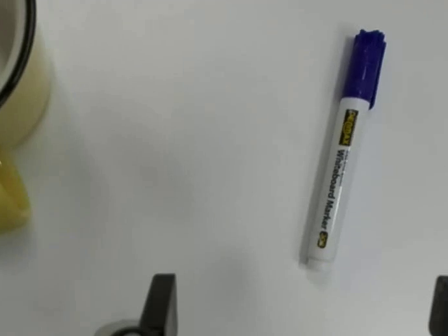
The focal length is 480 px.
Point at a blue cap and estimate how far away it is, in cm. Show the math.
Location: (369, 42)
Edges: (358, 97), (372, 31)
Size in the image = √((372 − 358)² + (97 − 31)²) = 67 px
True size ≈ 3.4 cm
Depth = focal length × true size ÷ size in the image = 480 × 3.4 ÷ 67 = 24.4 cm
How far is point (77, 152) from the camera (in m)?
0.232
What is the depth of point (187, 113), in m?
0.242
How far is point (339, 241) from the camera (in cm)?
26.1
